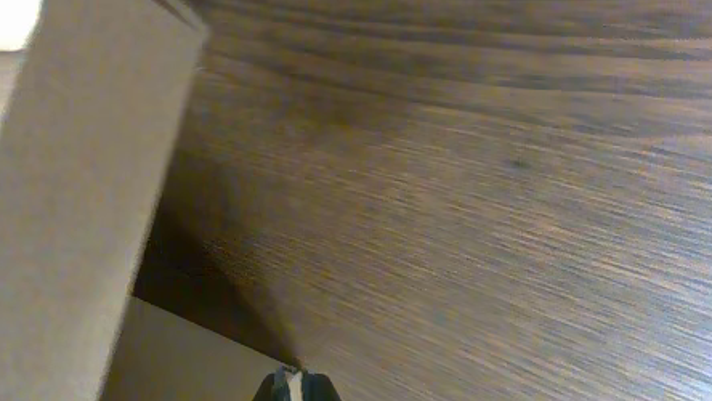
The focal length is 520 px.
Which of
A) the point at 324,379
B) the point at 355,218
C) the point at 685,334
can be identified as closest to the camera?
the point at 324,379

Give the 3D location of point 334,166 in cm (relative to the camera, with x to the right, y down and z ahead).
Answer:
(-0.7, -1.0, 14.9)

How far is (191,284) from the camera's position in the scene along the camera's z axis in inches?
8.18

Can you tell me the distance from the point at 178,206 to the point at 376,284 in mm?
88

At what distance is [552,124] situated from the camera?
0.115 meters

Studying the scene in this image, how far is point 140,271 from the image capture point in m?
0.228

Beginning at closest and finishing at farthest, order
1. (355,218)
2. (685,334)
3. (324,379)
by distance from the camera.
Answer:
(324,379) < (685,334) < (355,218)

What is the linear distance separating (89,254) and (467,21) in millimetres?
95

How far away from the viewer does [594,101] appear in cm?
10.9

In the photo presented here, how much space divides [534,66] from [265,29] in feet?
0.245

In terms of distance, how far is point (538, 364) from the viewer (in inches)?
5.30

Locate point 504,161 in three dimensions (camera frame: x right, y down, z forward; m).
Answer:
(0.033, -0.009, 0.123)

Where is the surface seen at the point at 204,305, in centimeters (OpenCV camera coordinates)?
(-6.2, 4.3, 20.8)

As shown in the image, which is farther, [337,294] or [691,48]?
[337,294]

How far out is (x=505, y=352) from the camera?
0.138 metres

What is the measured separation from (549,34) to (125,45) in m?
0.086

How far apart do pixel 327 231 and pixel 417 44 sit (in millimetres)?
62

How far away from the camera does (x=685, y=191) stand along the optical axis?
10.6 centimetres

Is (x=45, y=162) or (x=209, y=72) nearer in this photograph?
(x=45, y=162)

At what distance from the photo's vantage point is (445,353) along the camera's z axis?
0.149 metres

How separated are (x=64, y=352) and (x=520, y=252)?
104 millimetres

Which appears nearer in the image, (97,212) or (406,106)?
(97,212)

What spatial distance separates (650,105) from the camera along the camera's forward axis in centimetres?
10.5
